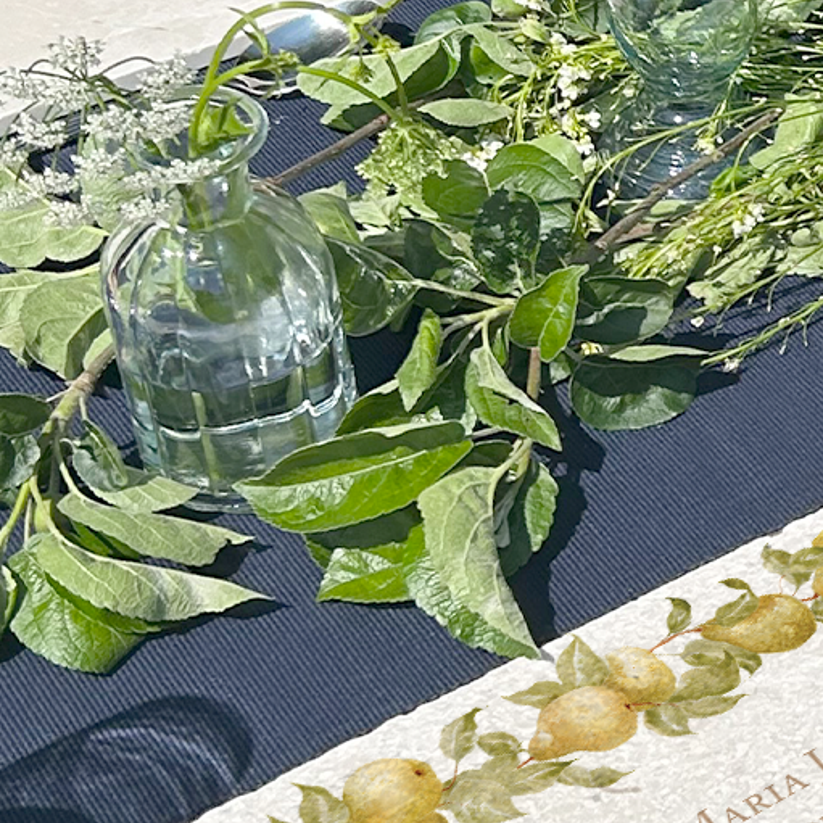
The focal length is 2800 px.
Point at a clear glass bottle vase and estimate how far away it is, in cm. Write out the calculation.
Pixel: (224, 319)
Endpoints: (218, 97), (234, 506)
Span in pixels = √((234 − 218)² + (506 − 97)²) = 409 px
True span ≈ 12.8 cm
Depth = focal length × true span ÷ span in pixels = 2800 × 12.8 ÷ 409 = 87.6 cm
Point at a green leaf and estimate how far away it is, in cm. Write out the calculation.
Pixel: (132, 585)
Endpoints: (29, 556), (264, 601)
Span in pixels = √((264 − 29)² + (601 − 556)²) = 239 px
True span ≈ 7.6 cm
Depth = focal length × true span ÷ span in pixels = 2800 × 7.6 ÷ 239 = 89.0 cm
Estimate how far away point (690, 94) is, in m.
1.014
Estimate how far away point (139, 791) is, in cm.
85.6
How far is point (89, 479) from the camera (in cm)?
90.8
